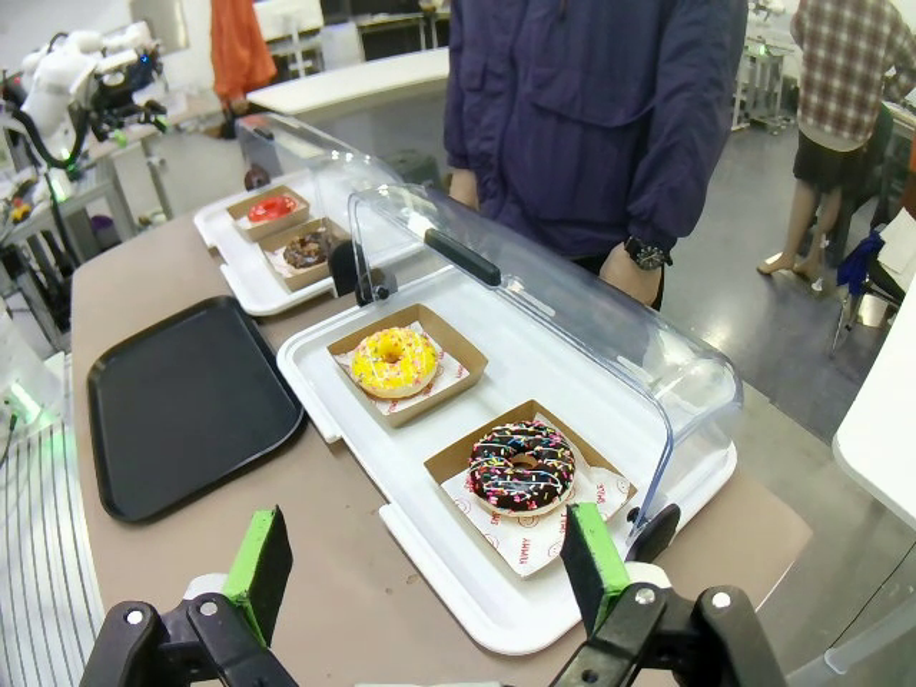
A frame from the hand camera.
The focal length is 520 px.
> For a robot that picked up the black tray at pixel (192, 401), which way would it carry it to reach the yellow donut at pixel (395, 361), left or right in the frame?
Right.
> Is the width of the yellow donut at pixel (395, 361) over 6.2 cm? (Y/N)
Y.
